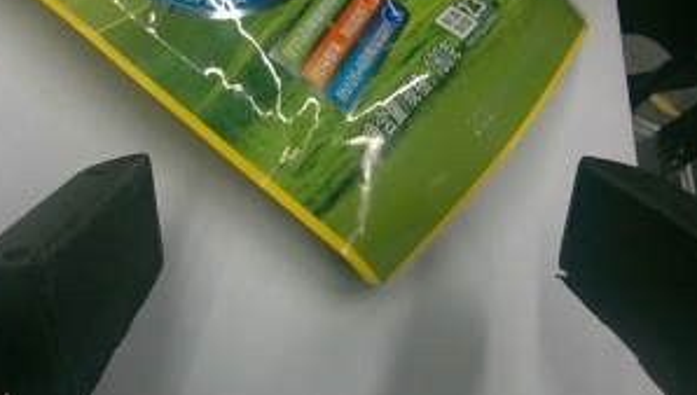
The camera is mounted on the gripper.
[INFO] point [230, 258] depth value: 10.4 centimetres
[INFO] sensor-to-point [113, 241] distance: 7.1 centimetres
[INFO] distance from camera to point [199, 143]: 11.5 centimetres
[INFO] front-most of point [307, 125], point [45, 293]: point [45, 293]
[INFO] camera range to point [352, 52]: 10.7 centimetres
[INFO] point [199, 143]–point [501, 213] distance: 7.9 centimetres
